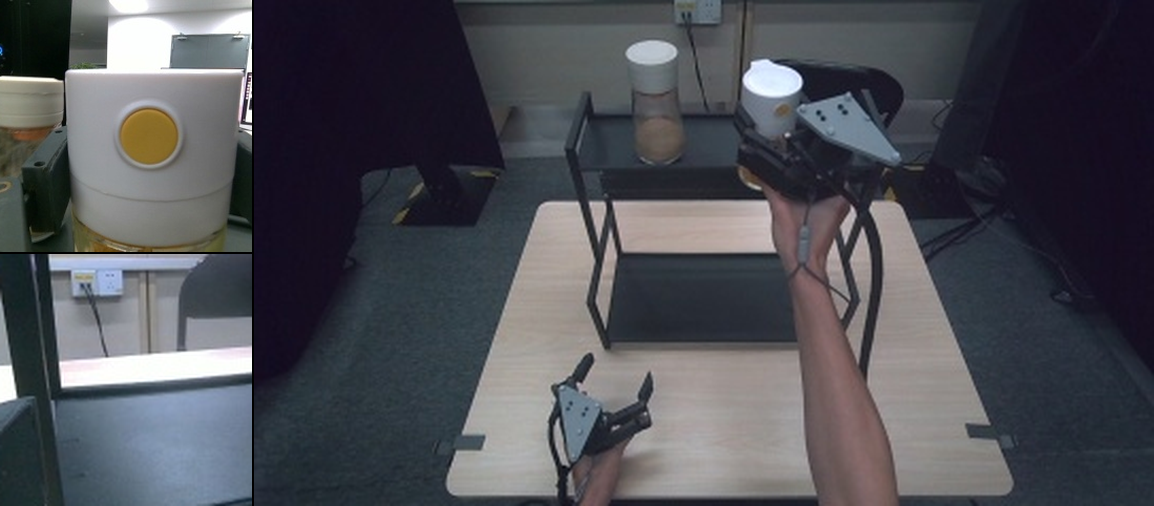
Q1. Guess how far the surface at (177, 285) is from the lens. A rough figure will do.
A1. approx. 1615 millimetres

Q2. Estimate the true distance between the surface at (226, 336) and the surface at (206, 484). A rough figure will do.
A2. approx. 1512 millimetres

Q3. How far does the camera sit from the surface at (60, 303)? A rough figure will do.
A3. approx. 1569 millimetres

Q4. ok so the surface at (23, 393) and the surface at (206, 484), which one is further away from the camera in this shot
A4. the surface at (206, 484)

Q5. how much further is the surface at (226, 336) than the surface at (17, 332) from the cam
A rough figure will do.
A5. approx. 1533 millimetres

Q6. Taking depth into account, what's the distance between the surface at (177, 285) and the surface at (198, 490)? A rough figure will do.
A6. approx. 1436 millimetres

Q7. Give the 3D distance separating the surface at (23, 393) and the surface at (60, 303). A rough figure will do.
A7. approx. 1428 millimetres

Q8. Tell me if the surface at (198, 490) is nearer to the camera than 500 millimetres.
A8. yes

